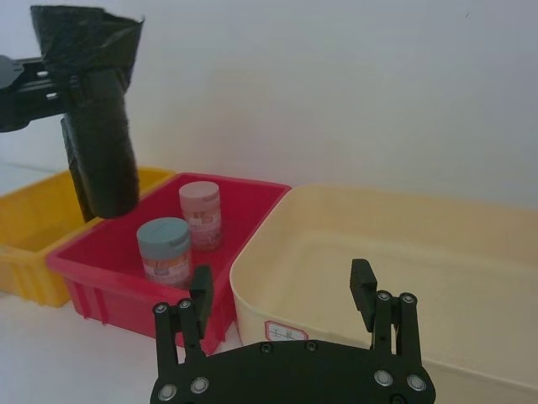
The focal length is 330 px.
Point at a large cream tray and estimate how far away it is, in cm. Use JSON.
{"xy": [404, 261], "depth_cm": 40.6}
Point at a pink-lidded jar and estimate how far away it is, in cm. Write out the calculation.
Location: (199, 214)
Edges: (198, 181), (204, 249)
Size in pixels = sqrt((204 - 198)^2 + (249 - 181)^2) = 68 px
Real size ≈ 8.6 cm
Distance = focal length * real size / size in pixels = 330 * 8.6 / 68 = 41.7 cm
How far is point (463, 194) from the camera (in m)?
0.44
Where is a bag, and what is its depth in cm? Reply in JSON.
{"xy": [99, 142], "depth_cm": 23.5}
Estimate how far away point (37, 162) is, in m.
0.68
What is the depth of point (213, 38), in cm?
47.8
